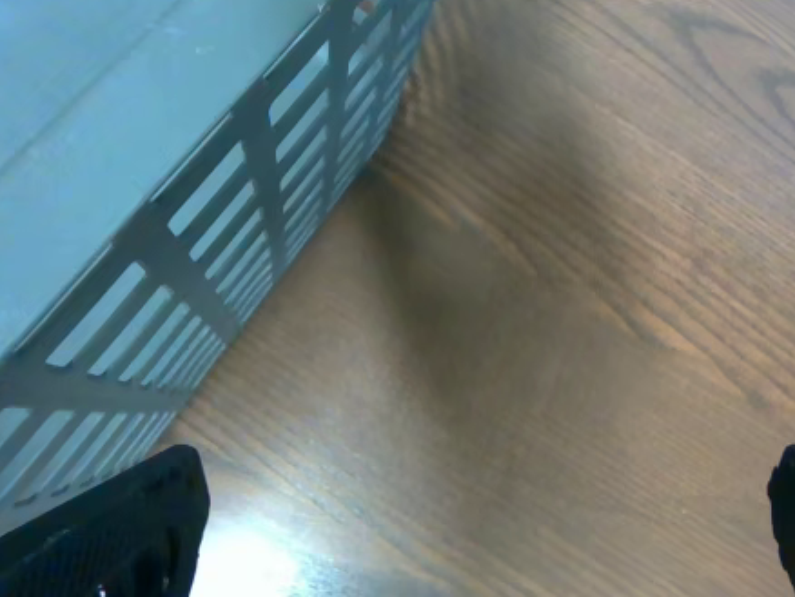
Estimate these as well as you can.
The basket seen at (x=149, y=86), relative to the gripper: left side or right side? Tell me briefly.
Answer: Horizontally, the basket seen at (x=149, y=86) is offset from the gripper to the left.
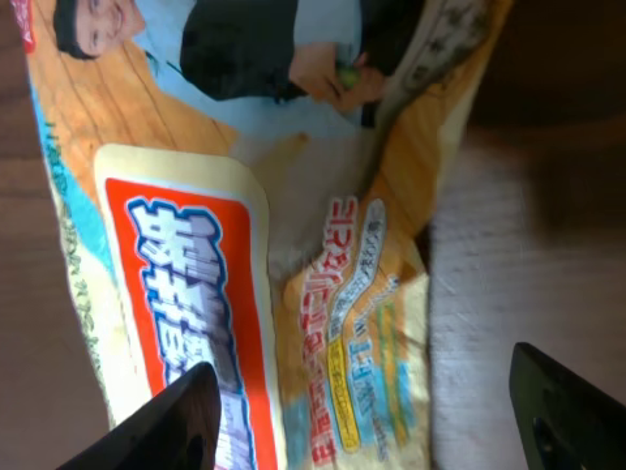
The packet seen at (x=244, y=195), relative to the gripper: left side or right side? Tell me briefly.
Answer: Horizontally, the packet seen at (x=244, y=195) is offset from the gripper to the left.
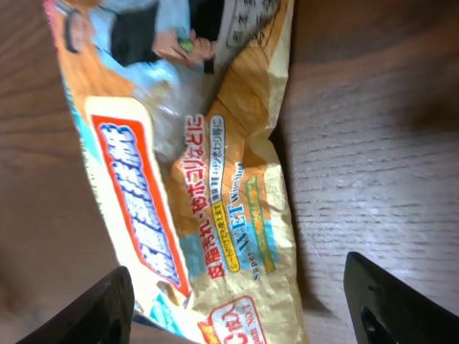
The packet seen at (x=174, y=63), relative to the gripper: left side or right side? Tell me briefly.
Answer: Horizontally, the packet seen at (x=174, y=63) is offset from the gripper to the left.
